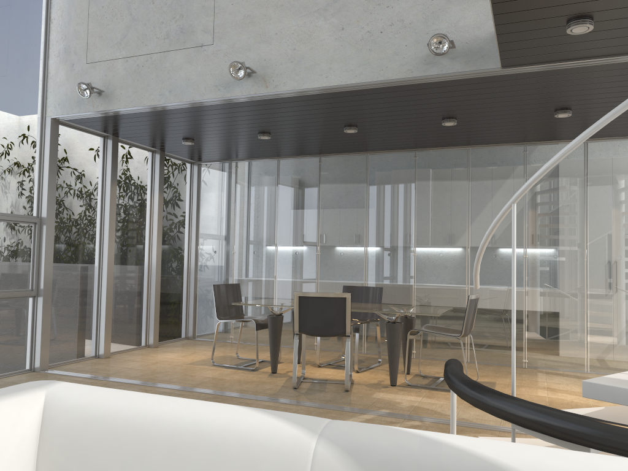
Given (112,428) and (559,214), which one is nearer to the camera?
(112,428)

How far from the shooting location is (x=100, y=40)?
5.60 metres

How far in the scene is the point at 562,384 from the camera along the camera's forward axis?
5586 millimetres

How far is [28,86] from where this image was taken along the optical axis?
567 cm

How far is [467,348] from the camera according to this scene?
6.75 metres

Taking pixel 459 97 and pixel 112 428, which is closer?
pixel 112 428

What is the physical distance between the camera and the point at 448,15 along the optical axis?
427 cm

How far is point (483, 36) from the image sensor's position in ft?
13.6

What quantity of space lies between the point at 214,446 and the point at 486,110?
4.44m

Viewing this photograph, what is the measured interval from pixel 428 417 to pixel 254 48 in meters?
3.49

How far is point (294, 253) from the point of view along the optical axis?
7671mm

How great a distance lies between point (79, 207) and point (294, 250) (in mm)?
2853

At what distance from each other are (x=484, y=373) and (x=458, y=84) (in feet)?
10.9

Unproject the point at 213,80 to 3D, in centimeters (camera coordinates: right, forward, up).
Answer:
(-93, 505, 144)

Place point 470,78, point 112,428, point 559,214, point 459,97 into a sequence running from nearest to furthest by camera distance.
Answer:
point 112,428, point 470,78, point 459,97, point 559,214

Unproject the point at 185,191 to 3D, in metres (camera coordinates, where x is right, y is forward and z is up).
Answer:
(-1.94, 8.23, 0.67)

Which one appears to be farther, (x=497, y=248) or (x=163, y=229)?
(x=163, y=229)

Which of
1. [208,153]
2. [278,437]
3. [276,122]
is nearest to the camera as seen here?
[278,437]

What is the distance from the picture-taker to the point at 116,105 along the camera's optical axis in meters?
5.47

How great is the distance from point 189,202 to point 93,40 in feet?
10.2

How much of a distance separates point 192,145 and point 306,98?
2607 millimetres

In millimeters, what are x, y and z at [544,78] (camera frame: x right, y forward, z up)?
(1826, 4311, 1242)

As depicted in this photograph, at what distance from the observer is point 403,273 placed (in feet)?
23.1
